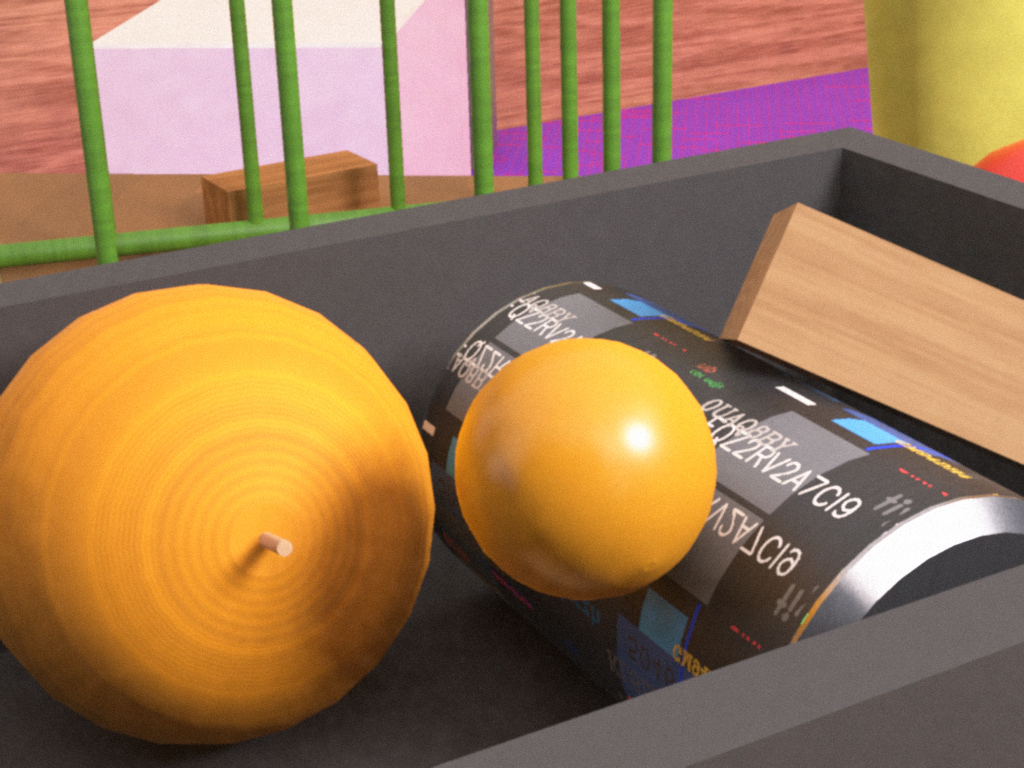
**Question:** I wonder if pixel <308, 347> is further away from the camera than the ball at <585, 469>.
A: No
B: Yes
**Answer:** B

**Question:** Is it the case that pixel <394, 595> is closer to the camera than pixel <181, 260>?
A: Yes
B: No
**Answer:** A

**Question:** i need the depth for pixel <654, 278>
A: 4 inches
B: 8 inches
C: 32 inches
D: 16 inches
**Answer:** D

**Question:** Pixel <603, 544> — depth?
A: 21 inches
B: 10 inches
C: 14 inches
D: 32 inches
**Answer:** B

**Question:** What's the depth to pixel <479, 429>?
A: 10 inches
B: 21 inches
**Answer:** A

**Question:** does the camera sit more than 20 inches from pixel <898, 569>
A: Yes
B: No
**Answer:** B

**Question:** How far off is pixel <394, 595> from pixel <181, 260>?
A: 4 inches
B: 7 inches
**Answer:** A

